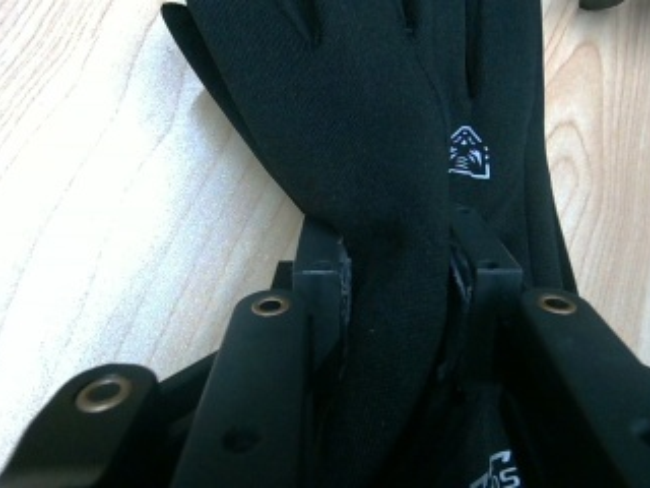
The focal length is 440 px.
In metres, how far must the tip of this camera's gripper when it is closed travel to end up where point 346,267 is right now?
0.03

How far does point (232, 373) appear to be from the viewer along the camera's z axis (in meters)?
0.06

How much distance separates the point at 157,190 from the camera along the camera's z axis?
118 mm

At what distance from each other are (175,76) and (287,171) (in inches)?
2.19

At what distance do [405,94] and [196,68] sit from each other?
0.05 m

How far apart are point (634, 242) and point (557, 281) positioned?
0.05 m

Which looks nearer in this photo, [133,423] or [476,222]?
[133,423]

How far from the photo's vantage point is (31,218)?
0.367ft

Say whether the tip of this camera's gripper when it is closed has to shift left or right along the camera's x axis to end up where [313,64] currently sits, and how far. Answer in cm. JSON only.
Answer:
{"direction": "left", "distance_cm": 2.0}

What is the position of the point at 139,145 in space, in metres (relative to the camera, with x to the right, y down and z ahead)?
(-0.049, -0.026, 0.120)

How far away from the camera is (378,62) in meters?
0.09

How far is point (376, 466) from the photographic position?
8.8cm

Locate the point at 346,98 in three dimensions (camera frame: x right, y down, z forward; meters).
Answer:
(0.005, -0.030, 0.091)

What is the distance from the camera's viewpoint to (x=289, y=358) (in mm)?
64

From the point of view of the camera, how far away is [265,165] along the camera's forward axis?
118mm

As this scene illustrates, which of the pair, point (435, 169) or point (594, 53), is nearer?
point (435, 169)

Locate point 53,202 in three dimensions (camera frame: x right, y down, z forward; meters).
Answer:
(-0.067, -0.010, 0.114)

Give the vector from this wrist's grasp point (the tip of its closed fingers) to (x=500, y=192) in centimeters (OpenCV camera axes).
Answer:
(2.8, -1.5, 0.0)

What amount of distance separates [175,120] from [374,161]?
63 millimetres

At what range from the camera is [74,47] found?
0.13m

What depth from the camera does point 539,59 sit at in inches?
5.06

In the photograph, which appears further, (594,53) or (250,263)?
(594,53)

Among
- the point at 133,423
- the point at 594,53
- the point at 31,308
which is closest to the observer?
the point at 133,423

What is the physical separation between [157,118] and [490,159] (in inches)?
3.55

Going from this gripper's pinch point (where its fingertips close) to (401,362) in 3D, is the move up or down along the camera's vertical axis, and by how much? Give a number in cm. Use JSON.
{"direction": "down", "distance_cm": 2.1}

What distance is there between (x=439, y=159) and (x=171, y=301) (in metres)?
0.07

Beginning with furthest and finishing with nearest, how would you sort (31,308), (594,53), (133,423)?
(594,53) > (31,308) > (133,423)
